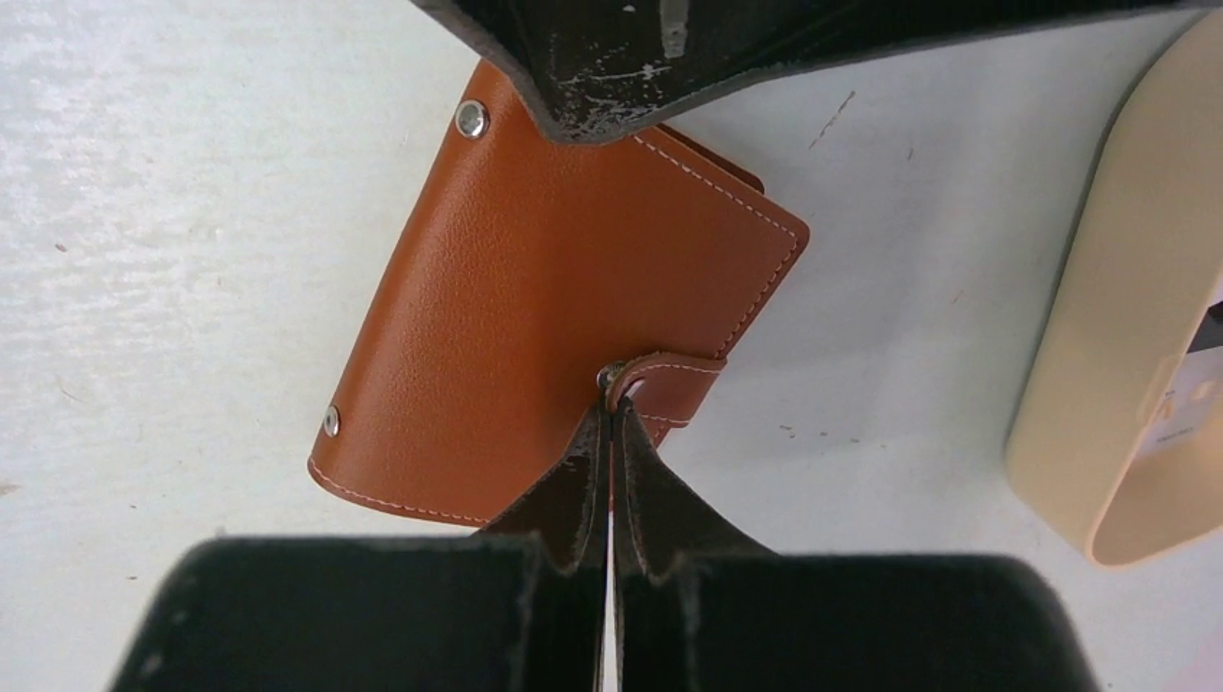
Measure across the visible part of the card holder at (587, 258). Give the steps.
Physical size ≈ 7.9 cm
Opposite edges: (389, 261), (700, 400)
Apparent size = √((700 − 389)² + (400 − 261)²) = 341 px
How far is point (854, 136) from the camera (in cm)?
15.1
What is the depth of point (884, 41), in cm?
6.8
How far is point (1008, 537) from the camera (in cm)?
28.5
